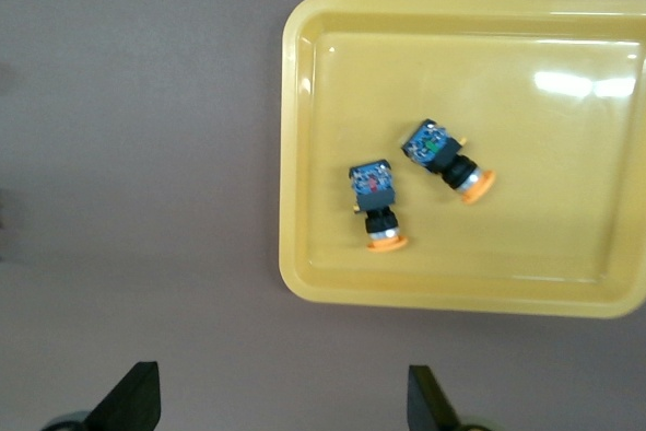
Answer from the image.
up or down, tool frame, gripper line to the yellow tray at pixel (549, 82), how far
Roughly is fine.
Target offset 16 cm up.
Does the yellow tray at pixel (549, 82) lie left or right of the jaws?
Should be right.
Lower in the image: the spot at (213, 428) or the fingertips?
The spot at (213, 428) is lower in the image.
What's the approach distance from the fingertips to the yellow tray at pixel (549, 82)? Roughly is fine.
About 22 cm.
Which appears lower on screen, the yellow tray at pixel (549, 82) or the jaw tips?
In the photo, the jaw tips appear lower than the yellow tray at pixel (549, 82).
